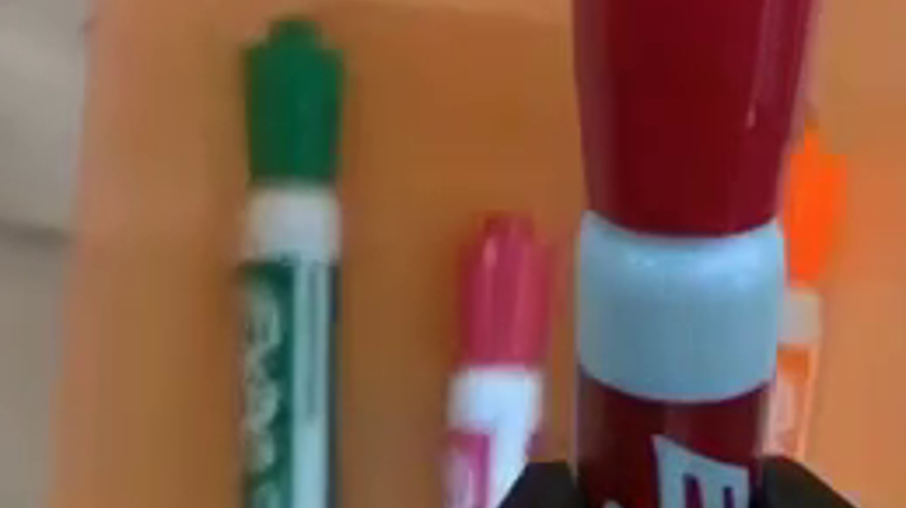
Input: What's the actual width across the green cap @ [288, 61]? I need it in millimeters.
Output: 16 millimeters
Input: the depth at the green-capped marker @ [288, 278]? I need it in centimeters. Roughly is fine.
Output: 20 centimeters
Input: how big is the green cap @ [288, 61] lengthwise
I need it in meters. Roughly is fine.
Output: 0.03 meters
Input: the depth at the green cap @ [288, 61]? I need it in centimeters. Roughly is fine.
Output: 19 centimeters
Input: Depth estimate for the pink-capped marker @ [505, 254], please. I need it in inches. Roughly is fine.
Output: 8 inches
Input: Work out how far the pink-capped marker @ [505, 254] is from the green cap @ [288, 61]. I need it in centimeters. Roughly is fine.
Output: 5 centimeters
